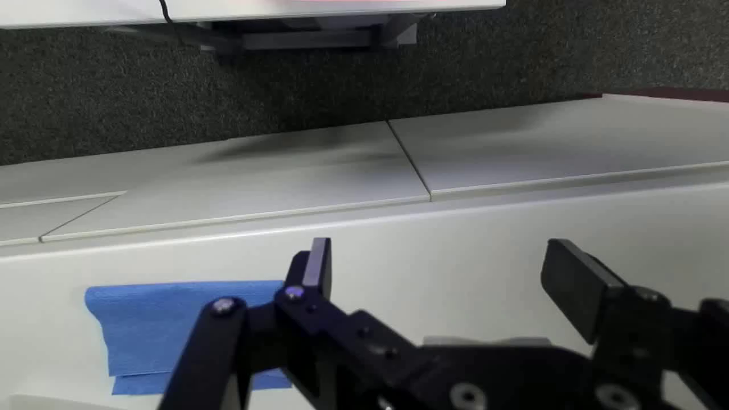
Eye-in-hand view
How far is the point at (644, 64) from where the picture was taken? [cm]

About 121.0cm

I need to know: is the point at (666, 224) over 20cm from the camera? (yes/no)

Yes

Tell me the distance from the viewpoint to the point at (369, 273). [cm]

About 40.1cm

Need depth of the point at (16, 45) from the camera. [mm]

About 1200mm

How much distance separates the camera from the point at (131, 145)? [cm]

About 129.2cm

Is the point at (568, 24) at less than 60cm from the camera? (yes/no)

No

